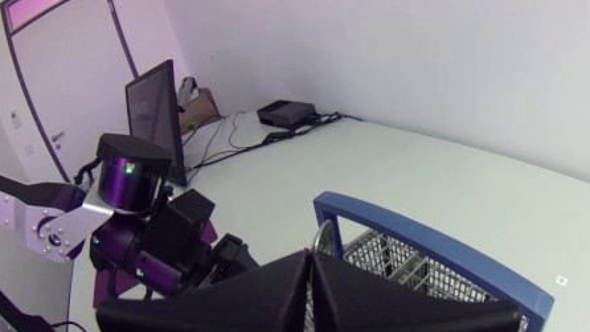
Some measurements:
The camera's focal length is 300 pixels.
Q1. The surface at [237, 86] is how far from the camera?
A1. 1685 millimeters

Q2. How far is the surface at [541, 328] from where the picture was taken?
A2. 101 millimeters

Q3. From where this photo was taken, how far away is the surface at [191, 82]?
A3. 1299 millimeters

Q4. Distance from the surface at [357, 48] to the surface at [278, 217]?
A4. 521 millimeters

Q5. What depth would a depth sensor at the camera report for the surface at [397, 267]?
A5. 279 millimeters

